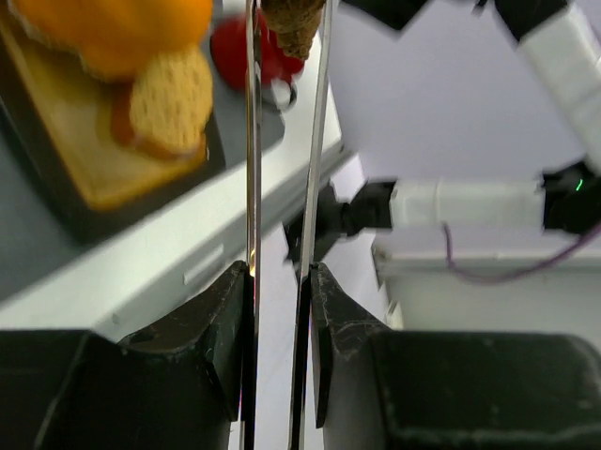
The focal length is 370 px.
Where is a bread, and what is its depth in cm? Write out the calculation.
Position in the image: (161, 112)
Edge pixels: (114, 102), (212, 102)
Size in the image = 212 - 114 = 98 px
True size ≈ 9.4 cm
Depth = focal length · true size / size in the image = 370 · 9.4 / 98 = 35.5 cm
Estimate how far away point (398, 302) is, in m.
1.015
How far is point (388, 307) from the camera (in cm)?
100.9
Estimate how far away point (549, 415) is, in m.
0.029
